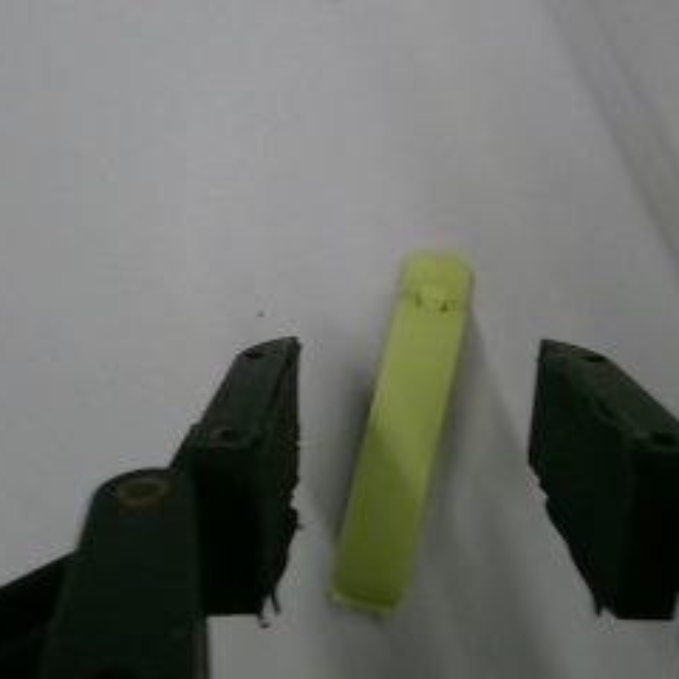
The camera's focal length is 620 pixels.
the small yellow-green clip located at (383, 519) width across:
0.013 m
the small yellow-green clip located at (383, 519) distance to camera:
0.109 m
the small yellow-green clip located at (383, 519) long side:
0.069 m
